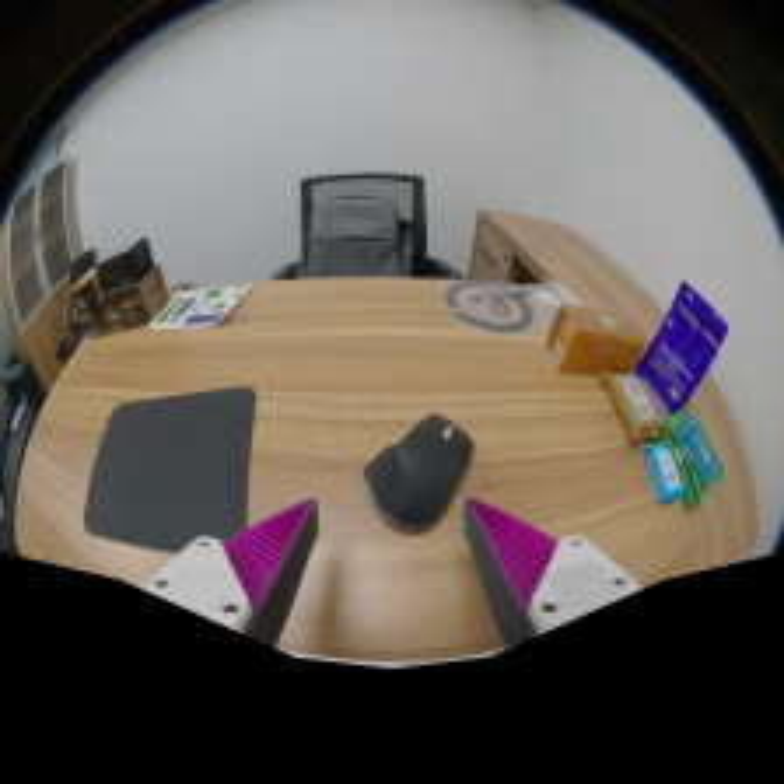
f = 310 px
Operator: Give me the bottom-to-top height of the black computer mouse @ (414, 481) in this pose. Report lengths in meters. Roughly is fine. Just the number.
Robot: 0.05
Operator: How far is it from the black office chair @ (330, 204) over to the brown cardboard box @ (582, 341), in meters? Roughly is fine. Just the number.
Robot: 0.79
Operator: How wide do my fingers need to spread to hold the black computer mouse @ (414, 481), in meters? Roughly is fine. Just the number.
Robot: 0.06
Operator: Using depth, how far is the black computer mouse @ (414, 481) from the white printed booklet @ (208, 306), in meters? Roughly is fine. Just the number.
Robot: 0.50
